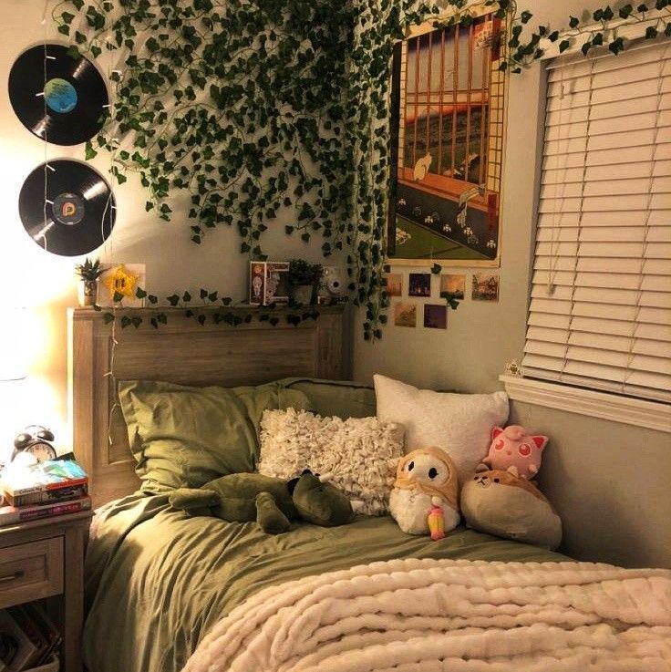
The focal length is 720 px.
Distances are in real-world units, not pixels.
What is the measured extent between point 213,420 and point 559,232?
4.59ft

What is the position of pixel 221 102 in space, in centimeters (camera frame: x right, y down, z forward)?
(-45, -92, 286)

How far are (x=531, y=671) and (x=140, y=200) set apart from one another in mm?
2100

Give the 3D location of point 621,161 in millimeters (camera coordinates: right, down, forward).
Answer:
(904, -551, 2287)

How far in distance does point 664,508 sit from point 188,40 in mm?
2348

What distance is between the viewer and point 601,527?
93.0 inches

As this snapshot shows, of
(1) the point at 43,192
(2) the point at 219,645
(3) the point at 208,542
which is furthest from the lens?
(1) the point at 43,192

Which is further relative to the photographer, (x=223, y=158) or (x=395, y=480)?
(x=223, y=158)

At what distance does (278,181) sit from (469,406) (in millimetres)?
1261

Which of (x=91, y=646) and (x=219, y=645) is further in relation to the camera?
(x=91, y=646)

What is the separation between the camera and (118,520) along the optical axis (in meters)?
2.40

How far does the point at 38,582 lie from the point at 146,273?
1.18 metres

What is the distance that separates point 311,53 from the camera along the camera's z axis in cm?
309

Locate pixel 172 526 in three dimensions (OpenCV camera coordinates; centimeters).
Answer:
(-51, 60, 227)

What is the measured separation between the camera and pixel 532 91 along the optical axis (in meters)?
2.50

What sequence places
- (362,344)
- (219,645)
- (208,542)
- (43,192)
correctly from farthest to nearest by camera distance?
(362,344) > (43,192) > (208,542) > (219,645)

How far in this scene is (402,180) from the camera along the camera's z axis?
3.02 m

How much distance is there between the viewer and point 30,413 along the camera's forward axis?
8.48ft

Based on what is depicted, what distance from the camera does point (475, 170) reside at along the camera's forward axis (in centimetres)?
272

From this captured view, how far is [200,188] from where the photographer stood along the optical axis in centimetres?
286

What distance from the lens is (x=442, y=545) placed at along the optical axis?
215 centimetres

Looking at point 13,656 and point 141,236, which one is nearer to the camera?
point 13,656

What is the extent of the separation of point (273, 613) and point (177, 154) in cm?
182
